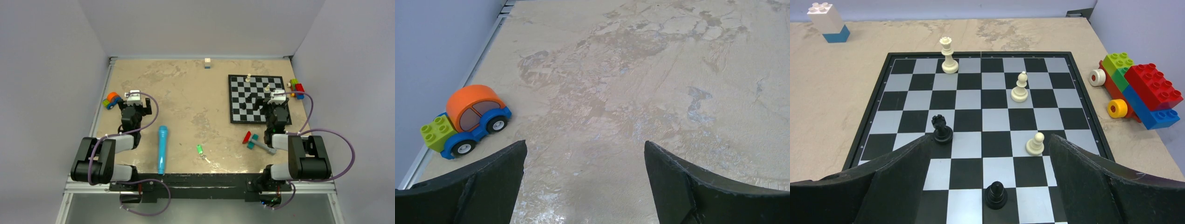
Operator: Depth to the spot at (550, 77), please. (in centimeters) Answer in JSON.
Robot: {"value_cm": 31.6}
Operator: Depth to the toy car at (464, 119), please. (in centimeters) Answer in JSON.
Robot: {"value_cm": 23.9}
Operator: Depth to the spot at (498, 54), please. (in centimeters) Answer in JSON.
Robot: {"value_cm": 35.8}
